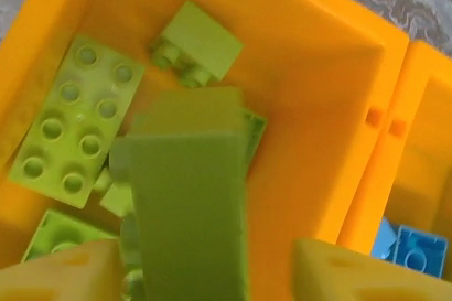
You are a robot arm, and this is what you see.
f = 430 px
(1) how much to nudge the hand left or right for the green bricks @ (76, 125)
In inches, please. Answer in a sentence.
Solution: The arm's lateral step to align the jaws with the green bricks @ (76, 125) is 2.0 inches left.
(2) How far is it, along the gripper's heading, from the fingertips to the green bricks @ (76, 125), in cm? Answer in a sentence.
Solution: In the gripper's forward direction, the gap from the tips to the green bricks @ (76, 125) measures 8.1 centimetres.
